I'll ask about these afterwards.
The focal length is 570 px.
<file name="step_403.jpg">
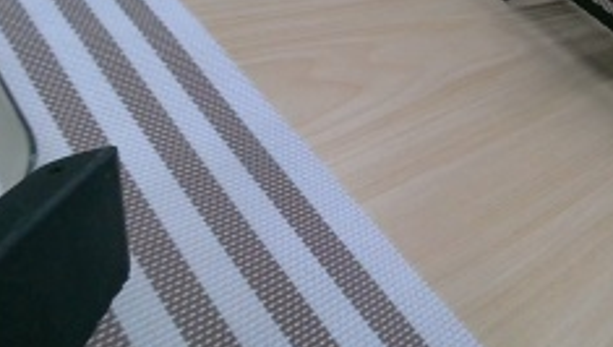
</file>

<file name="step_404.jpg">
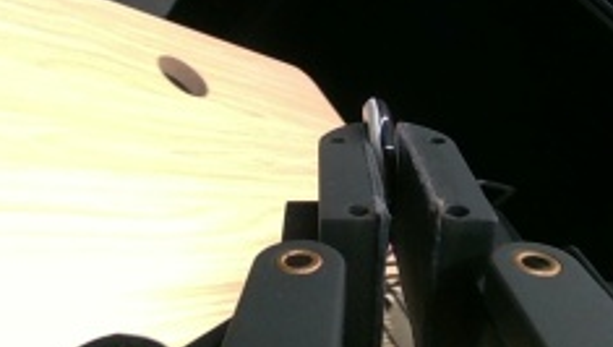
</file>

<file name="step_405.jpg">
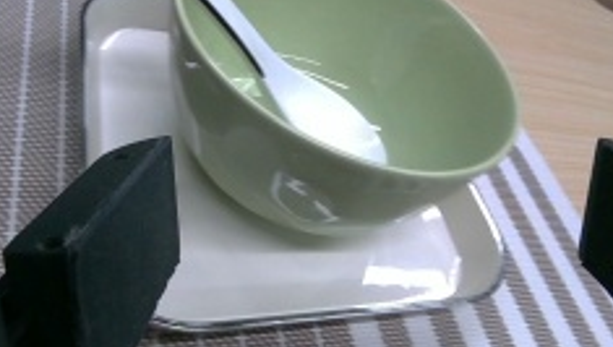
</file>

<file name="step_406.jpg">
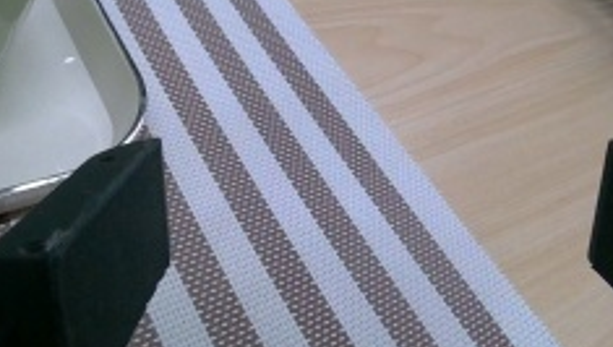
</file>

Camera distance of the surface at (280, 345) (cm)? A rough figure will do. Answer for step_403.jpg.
roughly 15 cm
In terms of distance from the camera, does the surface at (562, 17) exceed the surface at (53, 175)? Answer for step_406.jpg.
yes
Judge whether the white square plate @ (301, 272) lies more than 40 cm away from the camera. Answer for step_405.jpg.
no
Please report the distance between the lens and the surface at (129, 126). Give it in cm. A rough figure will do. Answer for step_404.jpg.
roughly 38 cm
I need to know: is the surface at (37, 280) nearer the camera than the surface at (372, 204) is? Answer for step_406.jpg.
yes
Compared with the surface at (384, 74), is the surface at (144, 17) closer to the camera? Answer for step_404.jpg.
yes
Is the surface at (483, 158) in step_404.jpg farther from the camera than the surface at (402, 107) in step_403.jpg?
yes
